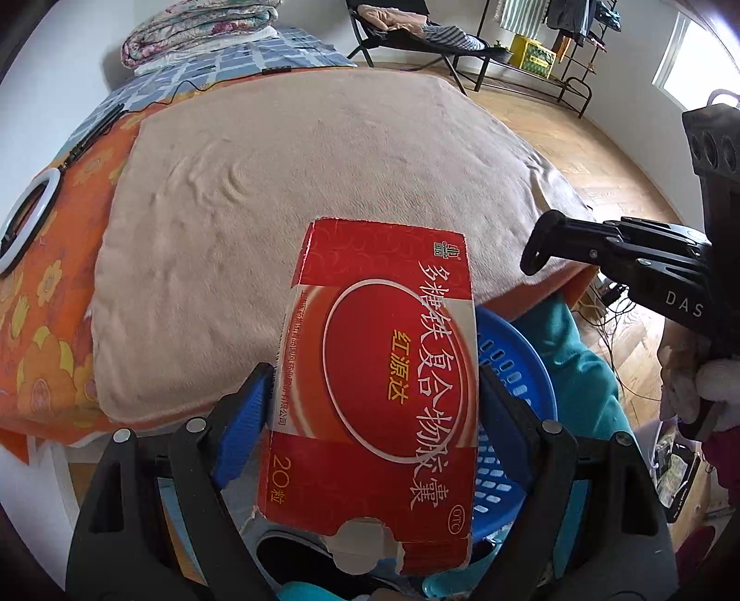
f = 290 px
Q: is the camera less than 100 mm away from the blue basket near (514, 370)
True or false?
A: false
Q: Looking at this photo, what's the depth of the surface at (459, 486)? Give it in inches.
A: The camera is 3.1 in from the surface at (459, 486).
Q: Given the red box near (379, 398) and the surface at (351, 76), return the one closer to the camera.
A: The red box near (379, 398), I think.
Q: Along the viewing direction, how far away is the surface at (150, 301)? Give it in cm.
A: Roughly 18.4 cm from the viewpoint.
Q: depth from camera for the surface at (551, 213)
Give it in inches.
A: About 4.9 in from the camera.
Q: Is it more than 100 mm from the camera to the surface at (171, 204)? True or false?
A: true
